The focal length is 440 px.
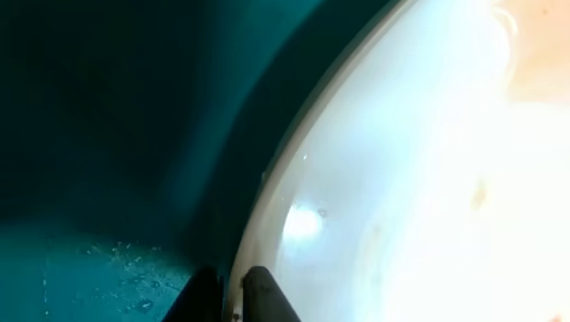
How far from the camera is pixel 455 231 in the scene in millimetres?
113

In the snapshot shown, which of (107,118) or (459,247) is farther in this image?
(459,247)

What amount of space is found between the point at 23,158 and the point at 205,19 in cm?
4.3

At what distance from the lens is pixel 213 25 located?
0.076m

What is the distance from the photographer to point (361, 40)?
84 mm

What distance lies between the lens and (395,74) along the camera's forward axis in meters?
0.089

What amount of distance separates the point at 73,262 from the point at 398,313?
0.262 ft

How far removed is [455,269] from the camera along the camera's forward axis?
119 millimetres

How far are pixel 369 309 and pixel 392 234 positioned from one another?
21 mm

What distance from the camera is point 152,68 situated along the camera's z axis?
0.251 feet

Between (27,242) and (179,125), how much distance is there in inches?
1.61

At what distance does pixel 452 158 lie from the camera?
0.104m

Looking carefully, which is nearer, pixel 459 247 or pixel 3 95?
pixel 3 95

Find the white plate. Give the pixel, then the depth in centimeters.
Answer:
(448,156), 10.3 centimeters

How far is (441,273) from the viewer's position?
0.387ft

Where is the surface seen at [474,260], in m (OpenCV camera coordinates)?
(0.048, 0.025, 0.120)

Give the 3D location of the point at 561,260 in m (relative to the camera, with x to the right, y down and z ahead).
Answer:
(0.074, 0.026, 0.130)
